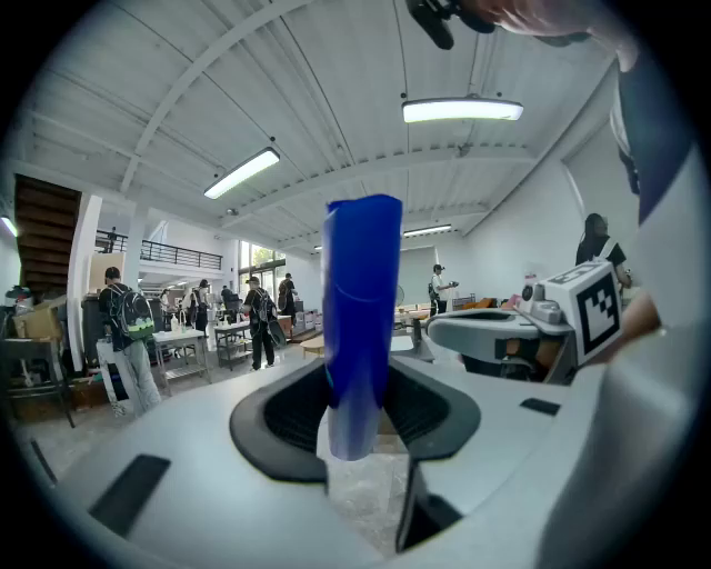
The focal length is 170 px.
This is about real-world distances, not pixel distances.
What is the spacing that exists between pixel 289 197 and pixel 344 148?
1.071m

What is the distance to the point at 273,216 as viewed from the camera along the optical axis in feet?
10.279

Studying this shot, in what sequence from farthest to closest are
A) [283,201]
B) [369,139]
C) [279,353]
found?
[279,353]
[283,201]
[369,139]

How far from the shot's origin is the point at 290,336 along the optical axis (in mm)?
4215

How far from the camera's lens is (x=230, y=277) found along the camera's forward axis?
537.3 cm

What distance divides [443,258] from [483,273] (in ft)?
4.321

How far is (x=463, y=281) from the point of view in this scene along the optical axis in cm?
479.6

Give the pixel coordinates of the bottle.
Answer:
[361, 323]

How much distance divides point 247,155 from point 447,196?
11.407 ft

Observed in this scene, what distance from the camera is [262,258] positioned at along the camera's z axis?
5.505m

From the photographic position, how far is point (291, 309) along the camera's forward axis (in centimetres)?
491.1

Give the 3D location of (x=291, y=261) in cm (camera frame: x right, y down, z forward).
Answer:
(-222.5, -60.2, 582.5)

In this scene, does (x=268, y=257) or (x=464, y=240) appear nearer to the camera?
(x=464, y=240)

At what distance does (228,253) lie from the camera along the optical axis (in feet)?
17.943

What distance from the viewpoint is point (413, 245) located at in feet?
17.213

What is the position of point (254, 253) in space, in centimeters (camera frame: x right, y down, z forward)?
(-356.0, -88.5, 554.2)

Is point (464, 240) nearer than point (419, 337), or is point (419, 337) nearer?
point (419, 337)

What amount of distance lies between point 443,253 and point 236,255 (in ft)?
23.745
